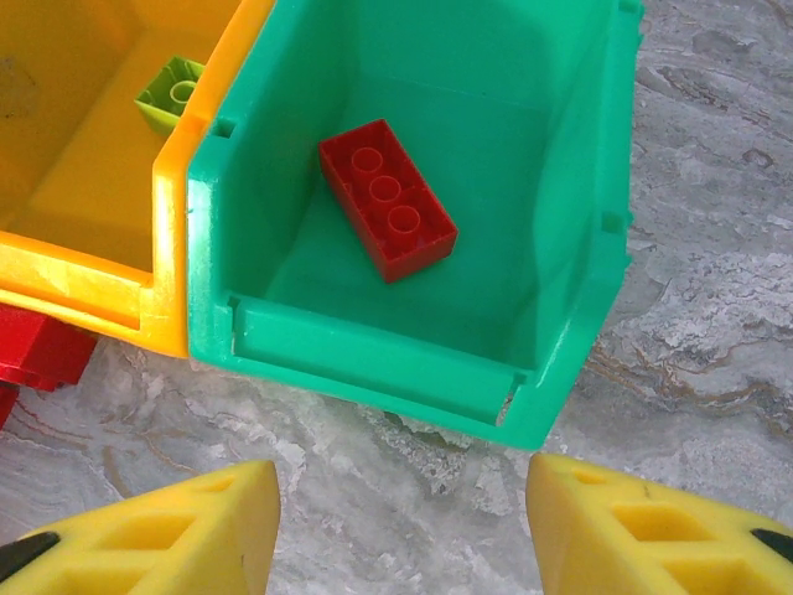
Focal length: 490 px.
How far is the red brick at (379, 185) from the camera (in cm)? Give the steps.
True size ~ 6.6 cm
Edge pixels: (348, 132), (427, 266)
Apparent size = sqrt((427 - 348)**2 + (266 - 132)**2) = 156 px
Distance from the camera = focal length * true size / apparent size = 490 * 6.6 / 156 = 20.7 cm
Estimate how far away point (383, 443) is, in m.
0.18
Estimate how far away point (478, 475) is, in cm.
18.0
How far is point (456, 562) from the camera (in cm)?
16.8
